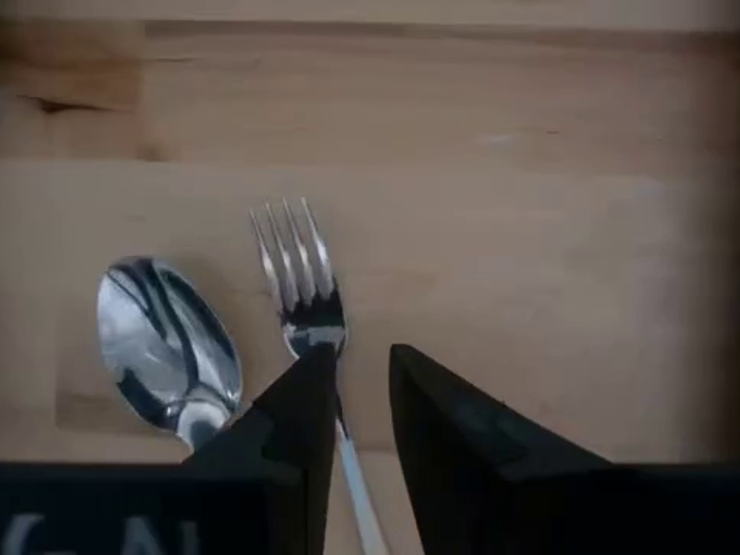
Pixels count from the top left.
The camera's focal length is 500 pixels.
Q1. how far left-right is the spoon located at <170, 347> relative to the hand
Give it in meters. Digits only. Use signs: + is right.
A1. -0.059

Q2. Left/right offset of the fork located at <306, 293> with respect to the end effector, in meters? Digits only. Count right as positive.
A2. -0.015

